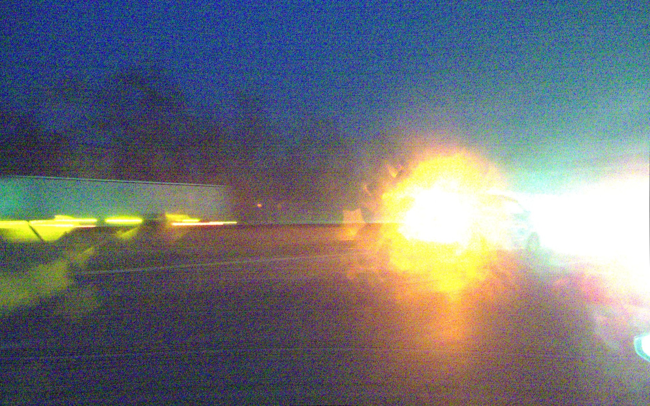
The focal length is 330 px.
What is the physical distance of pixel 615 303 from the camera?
17.8 ft

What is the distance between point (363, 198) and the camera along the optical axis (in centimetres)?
969

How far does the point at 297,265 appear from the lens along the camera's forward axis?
795 cm

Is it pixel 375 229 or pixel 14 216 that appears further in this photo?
pixel 14 216

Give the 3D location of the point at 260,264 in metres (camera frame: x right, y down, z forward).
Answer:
(-1.61, 1.36, 8.04)

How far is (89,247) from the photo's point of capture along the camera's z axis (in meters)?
7.82

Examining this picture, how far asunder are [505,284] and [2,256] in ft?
33.9

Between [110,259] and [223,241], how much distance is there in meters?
2.69

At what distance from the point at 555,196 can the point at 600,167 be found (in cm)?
1087

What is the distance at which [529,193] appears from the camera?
4065cm

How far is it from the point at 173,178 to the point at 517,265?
25.9m

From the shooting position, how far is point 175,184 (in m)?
27.5

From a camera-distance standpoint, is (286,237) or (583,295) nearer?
(583,295)

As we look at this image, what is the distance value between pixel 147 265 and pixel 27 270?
227 centimetres

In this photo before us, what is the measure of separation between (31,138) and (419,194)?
5256 cm

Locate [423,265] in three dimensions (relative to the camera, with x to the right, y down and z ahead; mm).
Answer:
(2418, 1453, 8384)

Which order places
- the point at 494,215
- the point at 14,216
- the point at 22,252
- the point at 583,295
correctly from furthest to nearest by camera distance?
the point at 14,216 > the point at 494,215 > the point at 22,252 > the point at 583,295

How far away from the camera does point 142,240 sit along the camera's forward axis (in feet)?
27.7

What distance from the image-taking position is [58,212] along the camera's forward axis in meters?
23.4

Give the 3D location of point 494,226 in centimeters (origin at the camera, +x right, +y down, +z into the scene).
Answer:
(518, 64, 1033)

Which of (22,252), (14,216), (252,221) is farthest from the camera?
(14,216)

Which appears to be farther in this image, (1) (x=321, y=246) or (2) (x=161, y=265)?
(1) (x=321, y=246)

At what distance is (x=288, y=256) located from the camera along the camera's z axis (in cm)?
946
